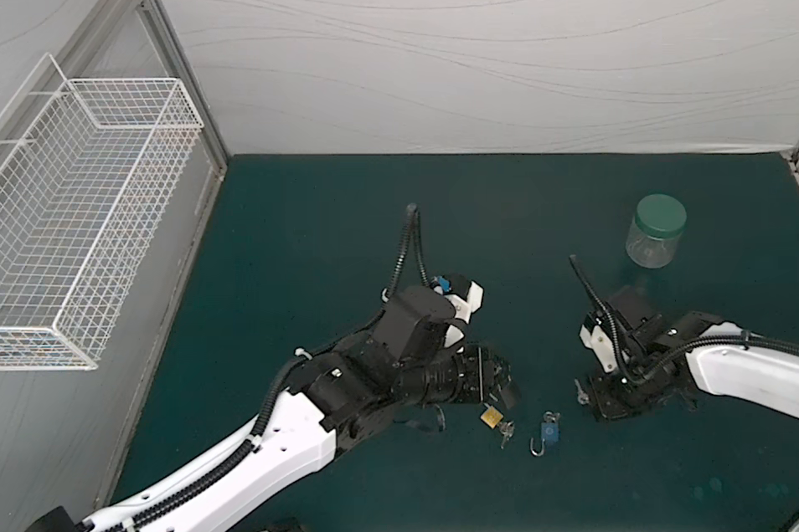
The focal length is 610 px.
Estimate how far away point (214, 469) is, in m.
0.47
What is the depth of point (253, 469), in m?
0.48
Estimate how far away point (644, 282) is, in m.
1.11
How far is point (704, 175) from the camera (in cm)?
124.2
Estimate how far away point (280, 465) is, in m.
0.49
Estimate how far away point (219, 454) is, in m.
0.48
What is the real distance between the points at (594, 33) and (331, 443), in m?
0.77
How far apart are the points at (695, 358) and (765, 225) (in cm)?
61.2
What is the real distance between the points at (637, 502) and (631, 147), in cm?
72.0
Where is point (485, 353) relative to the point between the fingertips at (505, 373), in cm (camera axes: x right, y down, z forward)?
-2.4, -4.6, -9.2
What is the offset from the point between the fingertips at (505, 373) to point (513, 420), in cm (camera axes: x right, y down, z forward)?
1.5, 10.0, 12.1
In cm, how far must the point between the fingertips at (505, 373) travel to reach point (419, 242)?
20.6
